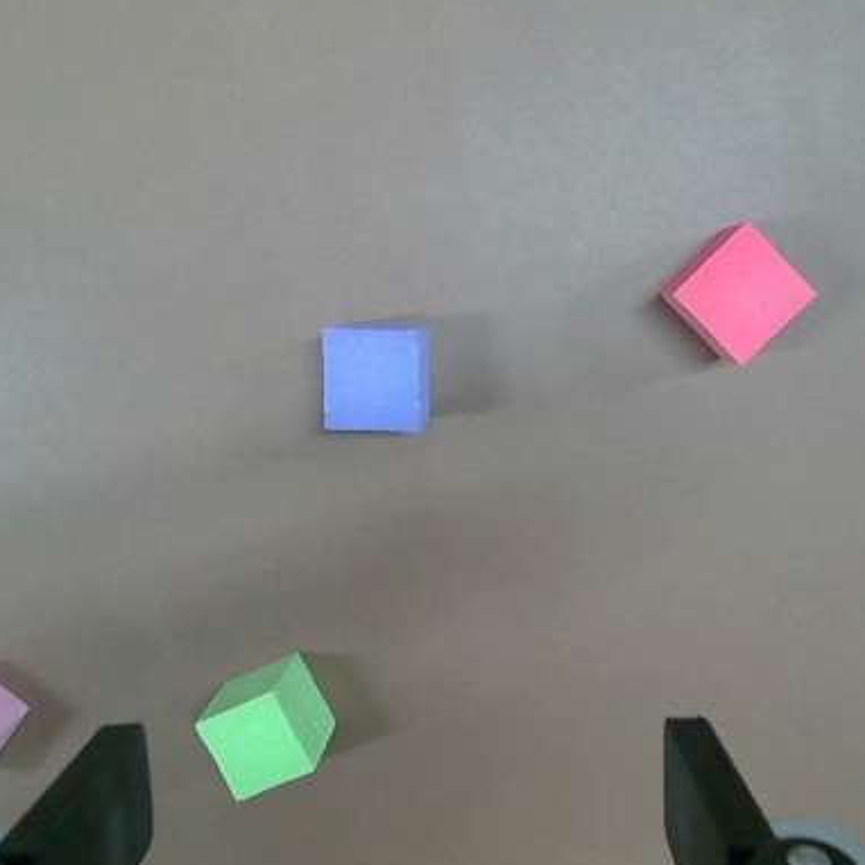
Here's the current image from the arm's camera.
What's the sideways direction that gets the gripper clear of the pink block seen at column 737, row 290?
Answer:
Left
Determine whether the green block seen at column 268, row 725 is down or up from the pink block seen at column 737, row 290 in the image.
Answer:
Down
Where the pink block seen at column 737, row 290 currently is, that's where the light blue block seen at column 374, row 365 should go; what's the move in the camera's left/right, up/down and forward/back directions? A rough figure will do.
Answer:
0.21 meters right, 0.04 meters up, 0.02 meters back
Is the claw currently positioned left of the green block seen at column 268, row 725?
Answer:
No
